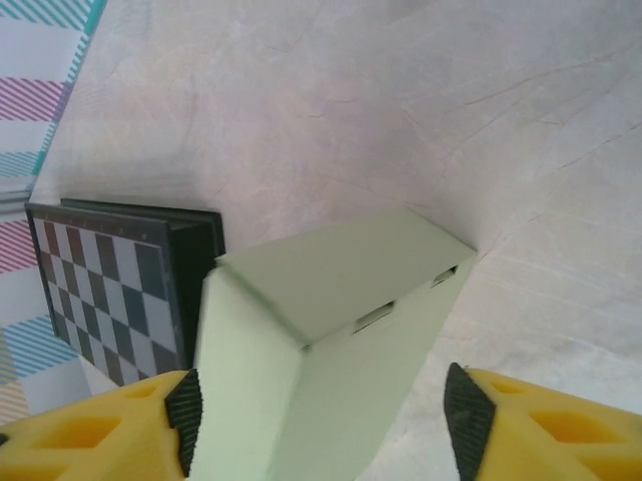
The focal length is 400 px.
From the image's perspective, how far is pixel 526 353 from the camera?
0.159 metres

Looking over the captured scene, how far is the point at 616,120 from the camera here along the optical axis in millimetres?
125

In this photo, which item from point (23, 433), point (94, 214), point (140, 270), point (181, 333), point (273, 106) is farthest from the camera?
point (94, 214)

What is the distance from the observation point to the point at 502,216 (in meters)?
0.155

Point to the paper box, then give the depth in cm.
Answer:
[331, 331], 10.0 cm

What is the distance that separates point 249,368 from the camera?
113 mm

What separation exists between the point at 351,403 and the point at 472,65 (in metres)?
0.136

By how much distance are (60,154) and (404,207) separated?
480 millimetres

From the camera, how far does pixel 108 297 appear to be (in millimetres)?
358

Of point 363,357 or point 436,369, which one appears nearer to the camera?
point 363,357

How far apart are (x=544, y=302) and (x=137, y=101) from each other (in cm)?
32.9

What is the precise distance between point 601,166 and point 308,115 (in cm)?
13.4

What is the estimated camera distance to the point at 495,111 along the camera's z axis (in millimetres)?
149

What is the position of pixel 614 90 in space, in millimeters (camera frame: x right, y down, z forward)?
(95, -48, 124)

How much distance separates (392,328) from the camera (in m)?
0.131

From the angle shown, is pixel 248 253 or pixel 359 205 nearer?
pixel 248 253

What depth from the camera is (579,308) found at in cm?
14.3

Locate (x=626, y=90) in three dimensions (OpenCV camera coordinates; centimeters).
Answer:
(9.7, -4.7, 12.2)
